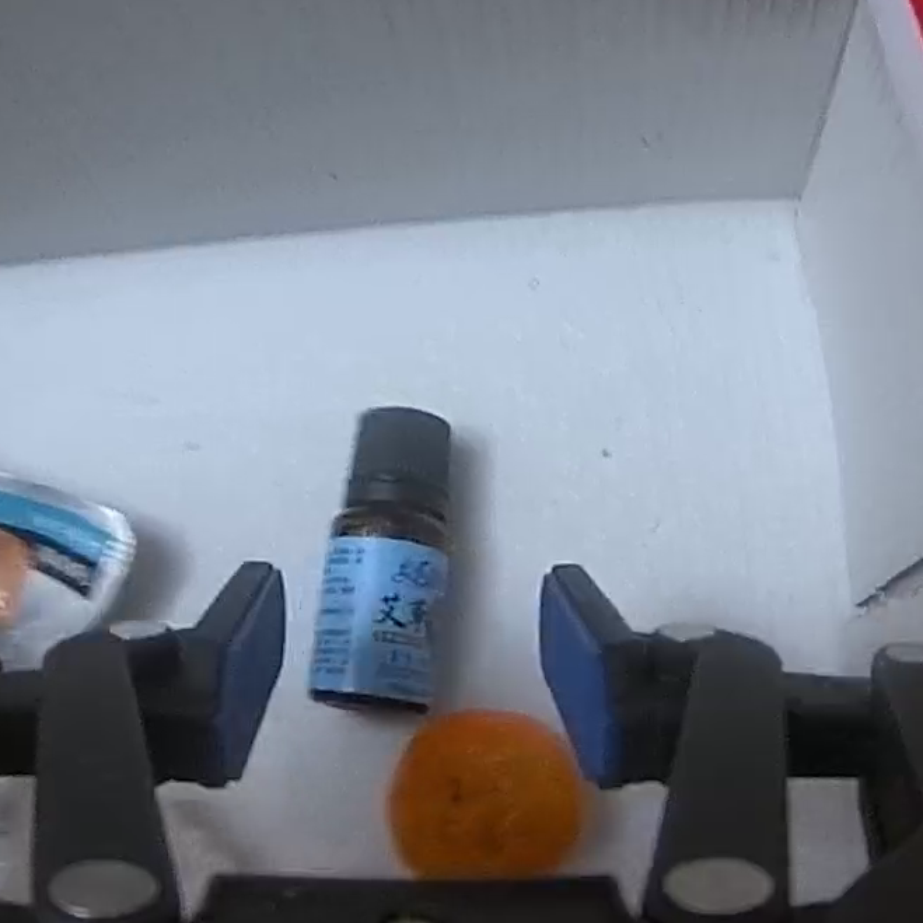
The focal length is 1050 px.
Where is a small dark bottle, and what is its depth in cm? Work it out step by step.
Pixel: (387, 541)
Edges: (367, 706), (407, 407)
Size in pixels = sqrt((407 - 367)^2 + (706 - 407)^2) = 302 px
True size ≈ 6.1 cm
Depth = focal length * true size / size in pixels = 1050 * 6.1 / 302 = 21.2 cm
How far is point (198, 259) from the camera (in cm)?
25.8
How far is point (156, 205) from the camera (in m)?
0.24
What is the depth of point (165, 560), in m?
0.23
